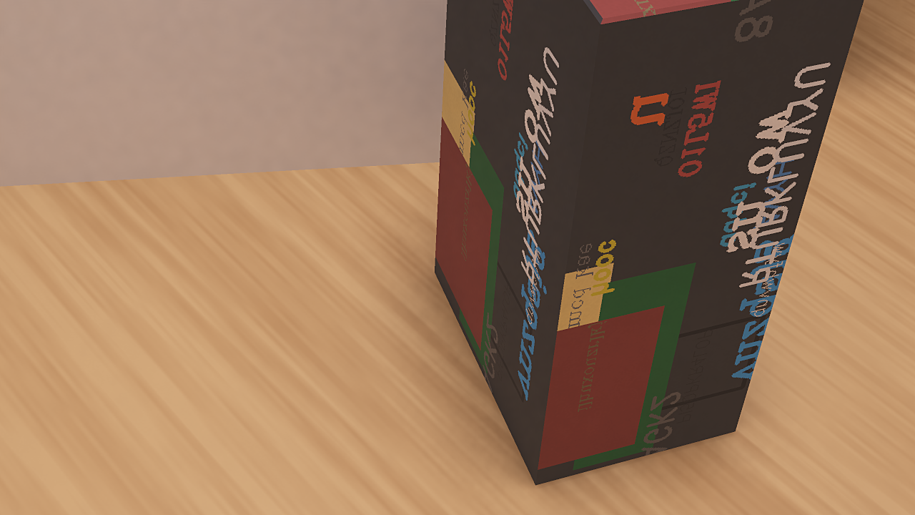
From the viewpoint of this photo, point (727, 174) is 337 millimeters away.
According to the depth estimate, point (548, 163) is 337 millimeters from the camera.
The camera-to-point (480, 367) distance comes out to 435 millimeters.
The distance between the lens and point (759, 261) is 366 millimeters.
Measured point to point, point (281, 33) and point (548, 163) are 152 millimeters apart.
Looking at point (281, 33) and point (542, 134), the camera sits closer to point (542, 134).
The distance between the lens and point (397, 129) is 492 millimeters.
